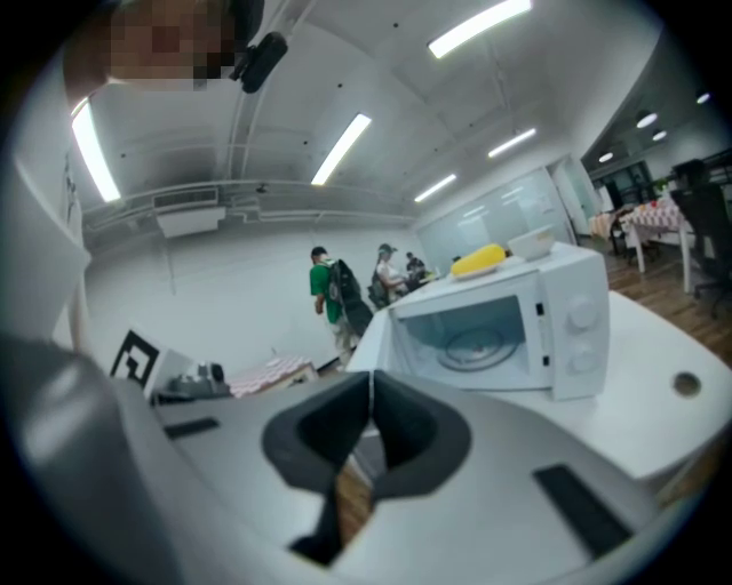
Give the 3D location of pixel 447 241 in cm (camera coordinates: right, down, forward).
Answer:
(246.7, -146.5, 511.9)

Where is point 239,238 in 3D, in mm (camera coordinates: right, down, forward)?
(-2287, -868, 2543)

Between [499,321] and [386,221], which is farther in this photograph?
[386,221]

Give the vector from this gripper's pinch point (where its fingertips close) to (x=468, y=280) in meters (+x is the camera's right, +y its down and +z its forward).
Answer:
(0.229, -0.069, 0.253)

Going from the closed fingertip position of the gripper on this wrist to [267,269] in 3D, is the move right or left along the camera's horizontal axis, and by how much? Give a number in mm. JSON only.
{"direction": "left", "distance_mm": 1793}

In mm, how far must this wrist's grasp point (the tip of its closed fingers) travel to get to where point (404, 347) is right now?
372

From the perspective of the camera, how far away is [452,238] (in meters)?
5.001

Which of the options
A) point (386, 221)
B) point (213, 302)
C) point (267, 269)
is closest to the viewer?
point (213, 302)

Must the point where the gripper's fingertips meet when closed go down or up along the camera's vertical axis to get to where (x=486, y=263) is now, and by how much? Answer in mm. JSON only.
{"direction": "up", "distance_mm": 106}

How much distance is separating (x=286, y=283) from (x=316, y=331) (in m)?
1.019

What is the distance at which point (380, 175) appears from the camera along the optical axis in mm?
4116

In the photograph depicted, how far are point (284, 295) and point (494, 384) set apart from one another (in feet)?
10.140

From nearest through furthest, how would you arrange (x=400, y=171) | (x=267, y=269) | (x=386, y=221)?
(x=267, y=269) → (x=400, y=171) → (x=386, y=221)

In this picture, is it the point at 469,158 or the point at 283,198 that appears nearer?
the point at 283,198

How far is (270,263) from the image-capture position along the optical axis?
2808 millimetres

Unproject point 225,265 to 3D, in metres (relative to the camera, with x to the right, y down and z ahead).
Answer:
(-2.351, -0.359, 2.323)

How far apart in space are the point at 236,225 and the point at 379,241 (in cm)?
344.8

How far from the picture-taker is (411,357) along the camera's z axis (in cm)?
46.0

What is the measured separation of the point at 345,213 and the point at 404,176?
2.487m

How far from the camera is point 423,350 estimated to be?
0.510 m

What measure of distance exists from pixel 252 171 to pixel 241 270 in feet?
5.684

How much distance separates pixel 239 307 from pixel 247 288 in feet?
1.128

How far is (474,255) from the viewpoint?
0.359 meters

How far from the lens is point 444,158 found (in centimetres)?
378.9

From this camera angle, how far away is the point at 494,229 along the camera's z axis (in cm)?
400.0

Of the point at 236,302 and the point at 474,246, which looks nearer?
the point at 236,302

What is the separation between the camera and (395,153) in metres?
3.407
